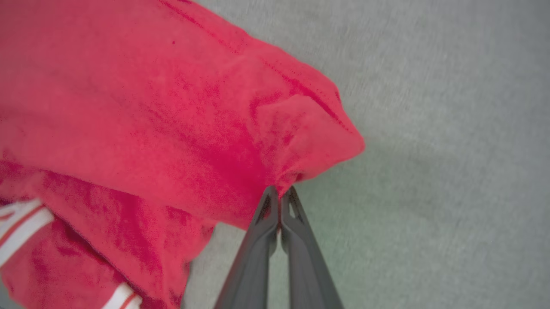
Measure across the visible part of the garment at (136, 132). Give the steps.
Actual span ≈ 19.3 cm
Edge pixels: (56, 236), (224, 20)
Span in pixels = √((224 − 56)² + (236 − 20)²) = 274 px
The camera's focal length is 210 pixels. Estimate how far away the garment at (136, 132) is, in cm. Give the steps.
Depth = focal length × actual span / span in pixels = 210 × 19.3 / 274 = 14.8 cm
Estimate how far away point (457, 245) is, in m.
0.155
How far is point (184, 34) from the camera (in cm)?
15.6
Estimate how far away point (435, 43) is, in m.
0.167
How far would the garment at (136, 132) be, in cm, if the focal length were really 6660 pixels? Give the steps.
Depth = focal length × actual span / span in pixels = 6660 × 19.3 / 274 = 469.1 cm
